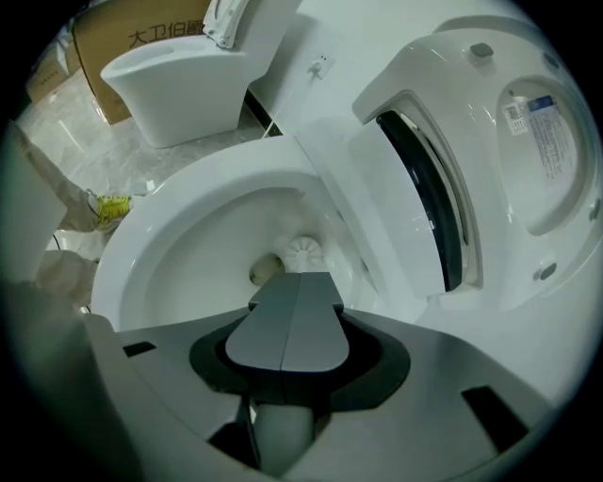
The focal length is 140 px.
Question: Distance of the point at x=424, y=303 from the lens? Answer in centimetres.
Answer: Roughly 21.5 centimetres

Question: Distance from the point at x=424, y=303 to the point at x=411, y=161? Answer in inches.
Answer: Roughly 10.1 inches

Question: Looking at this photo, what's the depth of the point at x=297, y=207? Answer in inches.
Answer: Roughly 12.3 inches

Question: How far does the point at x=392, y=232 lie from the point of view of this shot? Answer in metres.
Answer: Roughly 0.195 metres

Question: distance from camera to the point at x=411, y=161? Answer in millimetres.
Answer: Roughly 151 millimetres

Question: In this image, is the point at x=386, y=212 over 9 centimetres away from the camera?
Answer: Yes

